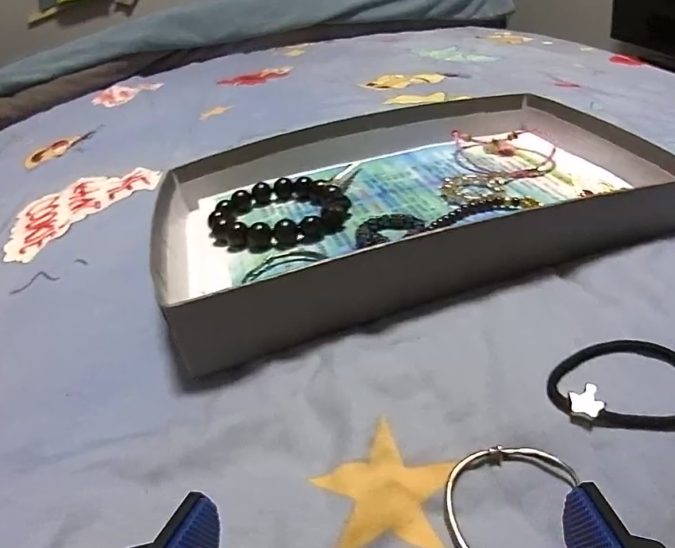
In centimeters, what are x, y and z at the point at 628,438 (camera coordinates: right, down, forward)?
(9.9, 5.3, 13.8)

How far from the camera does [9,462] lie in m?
0.156

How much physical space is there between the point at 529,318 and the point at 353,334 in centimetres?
7.3

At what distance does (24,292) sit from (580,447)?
0.322 metres

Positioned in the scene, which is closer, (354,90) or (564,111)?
(564,111)

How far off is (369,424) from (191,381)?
0.260 ft

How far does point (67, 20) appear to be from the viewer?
1.754 metres

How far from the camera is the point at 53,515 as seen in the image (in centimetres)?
13.2

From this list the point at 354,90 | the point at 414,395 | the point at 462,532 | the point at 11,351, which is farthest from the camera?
the point at 354,90

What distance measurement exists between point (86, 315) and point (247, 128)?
301mm

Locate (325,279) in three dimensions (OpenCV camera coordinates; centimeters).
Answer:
(-0.5, 0.2, 18.4)

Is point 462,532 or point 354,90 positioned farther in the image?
point 354,90

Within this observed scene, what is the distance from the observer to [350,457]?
148 mm

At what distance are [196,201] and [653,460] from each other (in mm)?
316

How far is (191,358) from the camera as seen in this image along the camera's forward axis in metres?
0.185

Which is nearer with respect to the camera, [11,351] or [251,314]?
[251,314]

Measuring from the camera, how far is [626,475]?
128 millimetres

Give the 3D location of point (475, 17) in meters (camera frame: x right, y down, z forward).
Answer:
(0.350, -0.729, 1.188)

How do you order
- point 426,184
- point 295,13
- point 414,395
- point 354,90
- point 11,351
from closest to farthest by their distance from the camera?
point 414,395 < point 11,351 < point 426,184 < point 354,90 < point 295,13

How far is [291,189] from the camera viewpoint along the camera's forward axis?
0.323m

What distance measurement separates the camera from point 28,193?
46.1 cm

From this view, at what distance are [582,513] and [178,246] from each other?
248 millimetres

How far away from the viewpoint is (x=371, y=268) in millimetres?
188
